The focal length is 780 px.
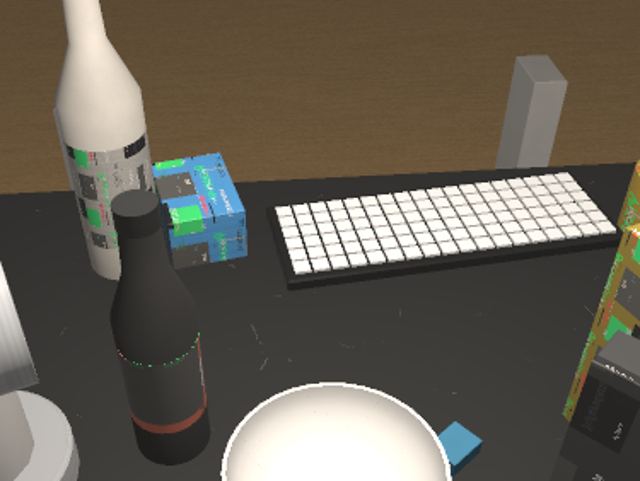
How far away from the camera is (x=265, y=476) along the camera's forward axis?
1.911 ft

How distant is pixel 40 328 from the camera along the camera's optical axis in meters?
0.72

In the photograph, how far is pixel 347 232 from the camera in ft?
2.67

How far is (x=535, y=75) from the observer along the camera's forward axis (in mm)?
2310

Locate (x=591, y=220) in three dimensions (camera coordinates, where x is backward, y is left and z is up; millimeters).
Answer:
(-839, -286, 20)

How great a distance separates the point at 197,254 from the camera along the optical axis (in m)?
0.79

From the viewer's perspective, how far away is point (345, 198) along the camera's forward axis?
2.847 ft

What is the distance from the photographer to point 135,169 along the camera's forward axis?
27.96 inches

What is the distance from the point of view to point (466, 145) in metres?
2.82

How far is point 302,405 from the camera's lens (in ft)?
2.01
